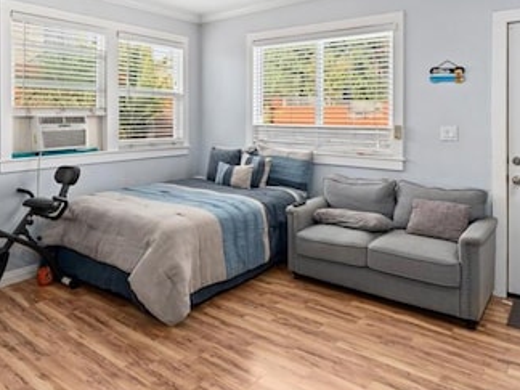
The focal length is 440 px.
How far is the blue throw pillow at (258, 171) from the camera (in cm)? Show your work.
Edges: (255, 153), (255, 188)
Physical size: about 34.9 cm
Size in pixels = 188 - 153 = 35 px
Distance = focal length * physical size / size in pixels = 440 * 34.9 / 35 = 438.7 cm
